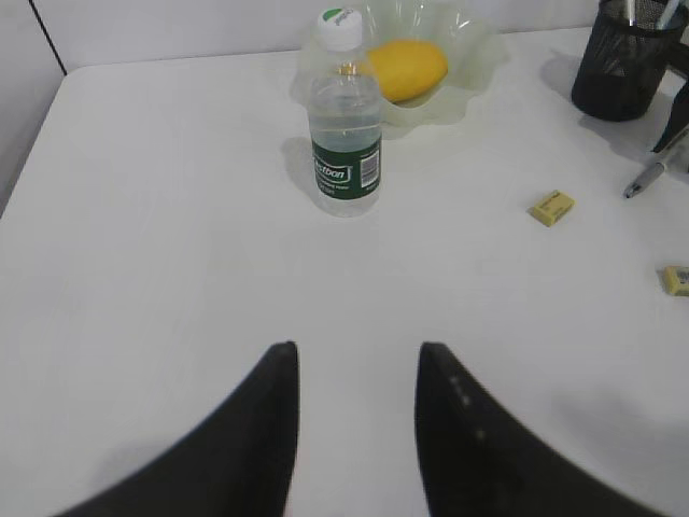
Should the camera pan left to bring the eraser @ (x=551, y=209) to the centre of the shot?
no
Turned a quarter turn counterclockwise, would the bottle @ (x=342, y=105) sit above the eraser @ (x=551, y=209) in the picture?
no
